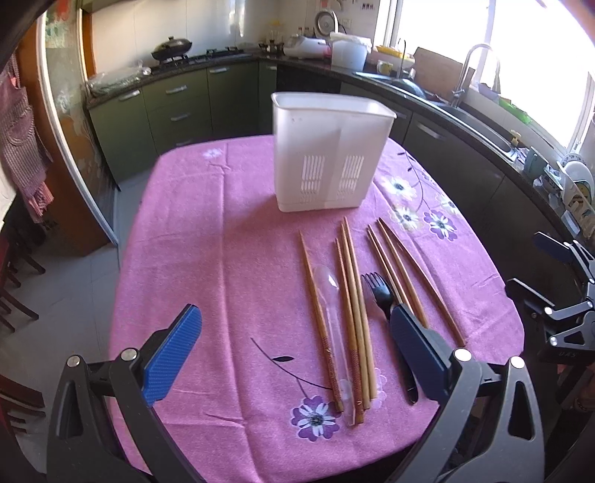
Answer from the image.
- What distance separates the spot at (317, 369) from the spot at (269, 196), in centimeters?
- 25.5 cm
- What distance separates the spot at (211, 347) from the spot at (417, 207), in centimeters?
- 38.3 cm
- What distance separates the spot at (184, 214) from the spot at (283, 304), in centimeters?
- 20.3 cm
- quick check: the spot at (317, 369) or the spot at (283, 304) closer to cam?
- the spot at (317, 369)
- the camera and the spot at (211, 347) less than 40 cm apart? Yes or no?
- yes
